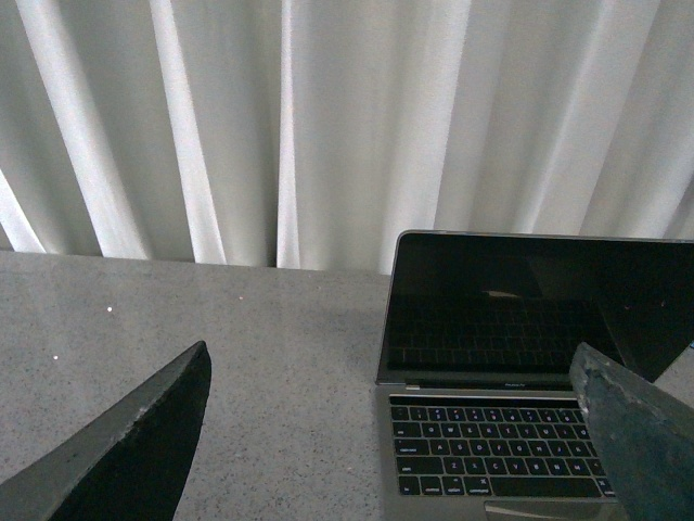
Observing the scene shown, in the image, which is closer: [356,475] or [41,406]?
[356,475]

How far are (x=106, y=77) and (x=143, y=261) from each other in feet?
0.85

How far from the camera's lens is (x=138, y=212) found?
0.63m

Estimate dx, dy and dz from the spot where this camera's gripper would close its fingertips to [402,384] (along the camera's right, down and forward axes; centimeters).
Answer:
(5.2, 10.5, 36.5)

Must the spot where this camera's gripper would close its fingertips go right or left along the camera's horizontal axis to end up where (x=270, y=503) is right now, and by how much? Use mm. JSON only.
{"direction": "left", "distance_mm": 71}

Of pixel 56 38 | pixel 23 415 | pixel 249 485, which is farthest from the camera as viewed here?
pixel 56 38

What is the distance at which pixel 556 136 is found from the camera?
0.53m

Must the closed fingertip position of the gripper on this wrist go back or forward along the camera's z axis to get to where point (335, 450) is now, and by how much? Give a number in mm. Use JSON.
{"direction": "forward", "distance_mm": 297}

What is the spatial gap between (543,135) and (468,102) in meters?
0.12

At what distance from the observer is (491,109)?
0.53 meters

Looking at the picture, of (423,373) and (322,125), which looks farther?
(322,125)

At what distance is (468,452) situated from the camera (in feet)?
1.30

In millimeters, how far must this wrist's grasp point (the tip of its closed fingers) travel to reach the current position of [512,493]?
339

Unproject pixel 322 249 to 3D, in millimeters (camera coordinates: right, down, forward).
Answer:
(-35, -27, 650)

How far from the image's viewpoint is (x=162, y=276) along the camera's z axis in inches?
24.56

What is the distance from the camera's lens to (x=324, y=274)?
2.138 feet

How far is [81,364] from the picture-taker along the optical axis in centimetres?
47.4

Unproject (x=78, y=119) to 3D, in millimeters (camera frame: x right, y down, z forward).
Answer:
(-332, -183, 532)

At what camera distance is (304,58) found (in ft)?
1.57

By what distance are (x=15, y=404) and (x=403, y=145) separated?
51.5 centimetres

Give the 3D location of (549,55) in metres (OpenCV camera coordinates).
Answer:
(0.239, -0.249, 0.506)

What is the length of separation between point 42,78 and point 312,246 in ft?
1.28

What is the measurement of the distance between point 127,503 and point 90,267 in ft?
2.17

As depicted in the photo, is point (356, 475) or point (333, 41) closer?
point (356, 475)

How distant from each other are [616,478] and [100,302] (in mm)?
615

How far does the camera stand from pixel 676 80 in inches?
19.87

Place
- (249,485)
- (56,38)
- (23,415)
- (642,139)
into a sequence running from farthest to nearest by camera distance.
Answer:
1. (642,139)
2. (56,38)
3. (23,415)
4. (249,485)
